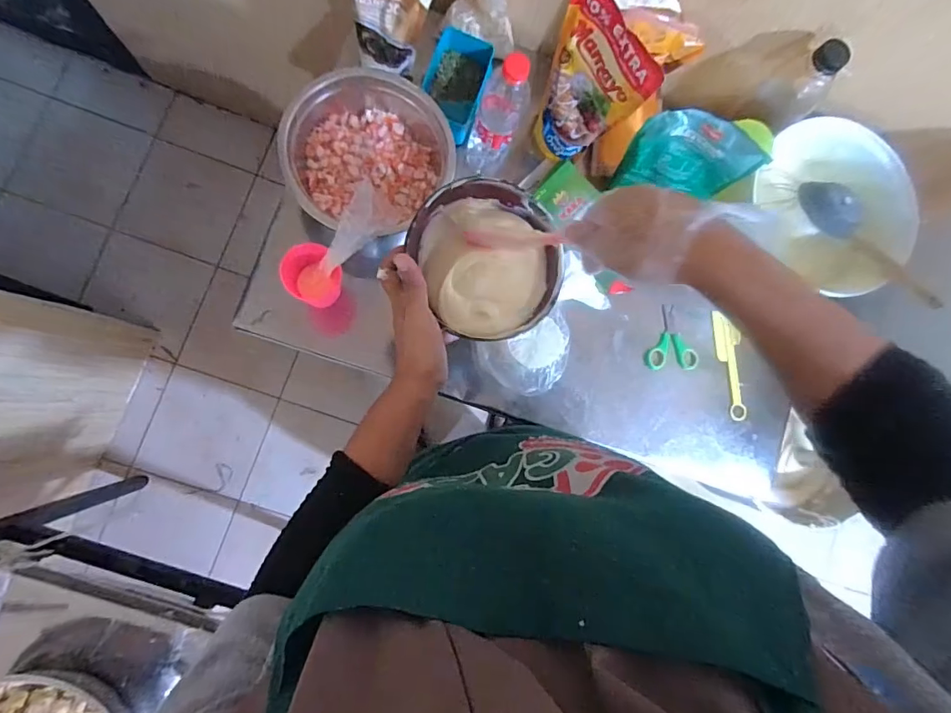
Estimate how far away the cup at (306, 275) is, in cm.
65.5
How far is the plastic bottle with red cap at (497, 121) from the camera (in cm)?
66.5
